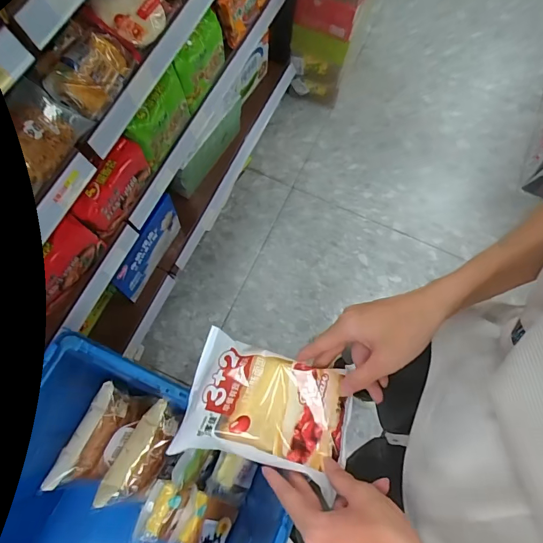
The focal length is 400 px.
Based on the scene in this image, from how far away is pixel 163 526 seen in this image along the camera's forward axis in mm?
686

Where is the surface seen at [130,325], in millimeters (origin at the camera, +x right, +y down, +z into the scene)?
(-414, 159, 1185)

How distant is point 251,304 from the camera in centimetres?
132.1

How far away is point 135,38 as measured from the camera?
2.280 ft

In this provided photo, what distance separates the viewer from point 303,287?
1.35m

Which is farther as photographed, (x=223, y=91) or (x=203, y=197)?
(x=203, y=197)

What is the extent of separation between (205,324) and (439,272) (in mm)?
809

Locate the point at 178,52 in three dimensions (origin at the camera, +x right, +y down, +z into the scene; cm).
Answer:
(-19.4, -45.5, 84.0)

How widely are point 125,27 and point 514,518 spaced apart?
825 millimetres

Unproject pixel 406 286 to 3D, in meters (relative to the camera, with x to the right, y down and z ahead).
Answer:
(0.455, 0.051, 1.362)

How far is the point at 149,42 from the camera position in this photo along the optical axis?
0.71m

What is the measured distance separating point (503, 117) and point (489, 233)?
20.32 inches

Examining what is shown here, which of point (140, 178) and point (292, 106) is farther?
point (292, 106)

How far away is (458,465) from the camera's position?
0.36 m

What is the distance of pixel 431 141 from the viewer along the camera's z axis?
62.79 inches

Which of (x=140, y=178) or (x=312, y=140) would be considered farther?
(x=312, y=140)

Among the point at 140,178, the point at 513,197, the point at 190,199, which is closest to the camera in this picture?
the point at 140,178

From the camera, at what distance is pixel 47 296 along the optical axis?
782mm

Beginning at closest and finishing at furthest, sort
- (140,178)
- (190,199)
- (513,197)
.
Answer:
(140,178), (190,199), (513,197)

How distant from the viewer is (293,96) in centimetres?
153.8

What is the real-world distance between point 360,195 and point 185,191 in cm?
63.7

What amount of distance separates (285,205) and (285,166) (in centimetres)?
16.7

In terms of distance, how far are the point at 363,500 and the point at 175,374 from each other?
100.9 cm
